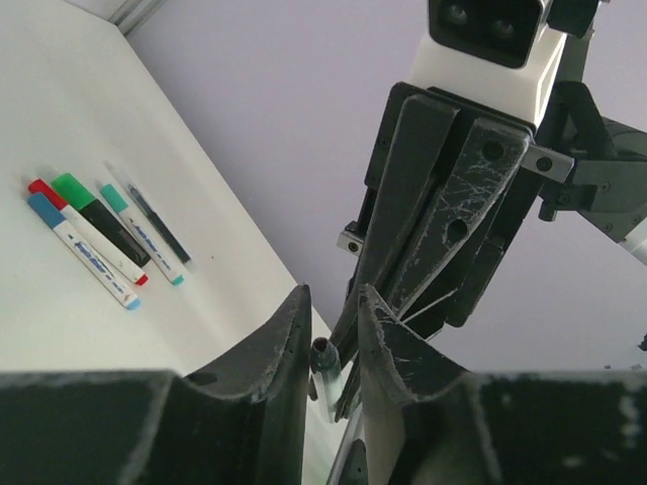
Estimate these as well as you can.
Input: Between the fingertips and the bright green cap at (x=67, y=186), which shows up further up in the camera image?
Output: The bright green cap at (x=67, y=186) is further up in the camera image.
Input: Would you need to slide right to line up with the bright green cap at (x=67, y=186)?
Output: nope
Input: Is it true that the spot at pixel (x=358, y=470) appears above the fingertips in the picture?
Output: Nope.
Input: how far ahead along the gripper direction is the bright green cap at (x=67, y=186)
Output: 20 centimeters in the pointing direction.
